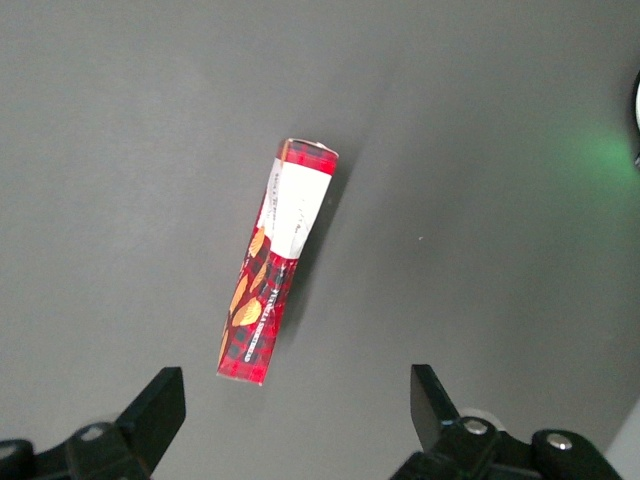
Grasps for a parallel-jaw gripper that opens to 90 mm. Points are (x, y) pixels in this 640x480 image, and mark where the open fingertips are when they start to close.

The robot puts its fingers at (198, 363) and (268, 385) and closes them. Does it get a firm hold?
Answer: No

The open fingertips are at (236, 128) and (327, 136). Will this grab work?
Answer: No

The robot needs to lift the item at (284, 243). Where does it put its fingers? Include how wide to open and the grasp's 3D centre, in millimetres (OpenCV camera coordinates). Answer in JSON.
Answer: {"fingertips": [[246, 239], [306, 297]], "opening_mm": 76, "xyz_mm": [-40, 21, 344]}

